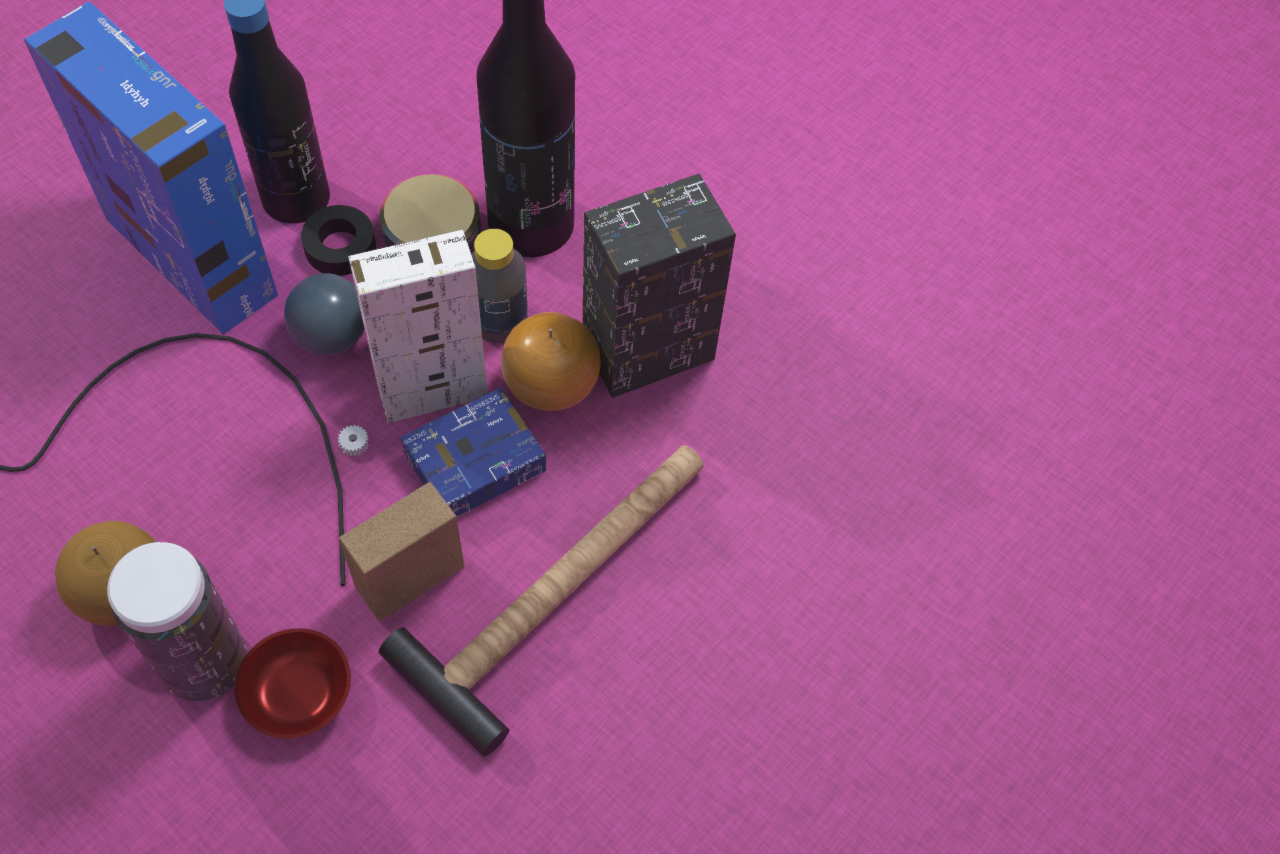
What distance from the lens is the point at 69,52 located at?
3.449ft

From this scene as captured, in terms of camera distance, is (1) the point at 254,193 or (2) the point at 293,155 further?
(1) the point at 254,193

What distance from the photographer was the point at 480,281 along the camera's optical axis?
1136mm

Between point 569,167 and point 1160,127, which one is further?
point 1160,127

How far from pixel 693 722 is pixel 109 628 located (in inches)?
17.29

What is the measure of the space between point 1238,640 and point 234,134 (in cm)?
95.2

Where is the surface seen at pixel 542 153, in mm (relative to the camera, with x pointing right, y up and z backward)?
(-77, 215, -1130)

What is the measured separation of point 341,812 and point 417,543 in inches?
7.71

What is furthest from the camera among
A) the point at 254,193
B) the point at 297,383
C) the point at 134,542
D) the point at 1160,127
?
the point at 1160,127

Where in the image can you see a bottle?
(499, 284)

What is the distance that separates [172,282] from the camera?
1.211 meters

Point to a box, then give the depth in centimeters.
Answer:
(656,282), 105.9 centimeters

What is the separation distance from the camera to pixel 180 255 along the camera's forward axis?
1.126 metres

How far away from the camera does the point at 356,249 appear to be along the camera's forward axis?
4.003ft

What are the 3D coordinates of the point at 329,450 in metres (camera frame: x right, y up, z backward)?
(-0.247, -0.019, -1.143)

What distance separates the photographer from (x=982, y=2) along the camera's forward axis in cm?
142.1

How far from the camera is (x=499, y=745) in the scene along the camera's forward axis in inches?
40.84

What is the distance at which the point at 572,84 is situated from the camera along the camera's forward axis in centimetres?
109.9

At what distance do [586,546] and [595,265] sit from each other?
0.212 m
